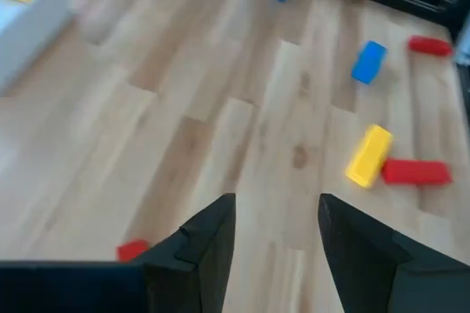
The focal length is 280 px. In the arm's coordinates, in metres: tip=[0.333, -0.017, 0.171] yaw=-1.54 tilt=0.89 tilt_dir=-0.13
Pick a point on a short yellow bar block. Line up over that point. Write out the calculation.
Short yellow bar block: at (371, 153)
Where the gripper would land: (229, 277)
Error right in the image: about 0.173 m
Error up in the image: about 0.148 m
Image right, in the arm's axes = (cos(yaw), sin(yaw)) = (cos(-1.54), sin(-1.54)) = (0.031, -1.000)
Image up, in the arm's axes = (-sin(yaw), cos(yaw)) = (1.000, 0.031)
Move = error right * image right + error up * image up = 0.173 * (0.031, -1.000) + 0.148 * (1.000, 0.031) = (0.153, -0.168) m
Goal = tip + move = (0.333, -0.017) + (0.153, -0.168) = (0.486, -0.185) m
Distance to move = sqrt(0.153^2 + (-0.168)^2) = 0.227 m
Already lined up (within 0.02 m)? 0.227 >= 0.02, so no
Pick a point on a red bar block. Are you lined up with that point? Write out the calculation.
Red bar block: at (130, 247)
Where the gripper would land: (229, 277)
Error right in the image: about -0.091 m
Error up in the image: about 0.021 m
Image right, in the arm's axes = (cos(yaw), sin(yaw)) = (cos(-1.54), sin(-1.54)) = (0.031, -1.000)
Image up, in the arm's axes = (-sin(yaw), cos(yaw)) = (1.000, 0.031)
Move = error right * image right + error up * image up = -0.091 * (0.031, -1.000) + 0.021 * (1.000, 0.031) = (0.018, 0.092) m
Goal = tip + move = (0.333, -0.017) + (0.018, 0.092) = (0.351, 0.075) m
Distance to move = sqrt(0.018^2 + 0.092^2) = 0.094 m
Lined up (within 0.02 m)? 0.094 >= 0.02, so no
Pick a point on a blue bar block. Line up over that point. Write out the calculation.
Blue bar block: at (365, 70)
Where the gripper would land: (229, 277)
Error right in the image: about 0.191 m
Error up in the image: about 0.292 m
Image right, in the arm's axes = (cos(yaw), sin(yaw)) = (cos(-1.54), sin(-1.54)) = (0.031, -1.000)
Image up, in the arm's axes = (-sin(yaw), cos(yaw)) = (1.000, 0.031)
Move = error right * image right + error up * image up = 0.191 * (0.031, -1.000) + 0.292 * (1.000, 0.031) = (0.298, -0.182) m
Goal = tip + move = (0.333, -0.017) + (0.298, -0.182) = (0.631, -0.199) m
Distance to move = sqrt(0.298^2 + (-0.182)^2) = 0.349 m
Already lined up (within 0.02 m)? 0.349 >= 0.02, so no
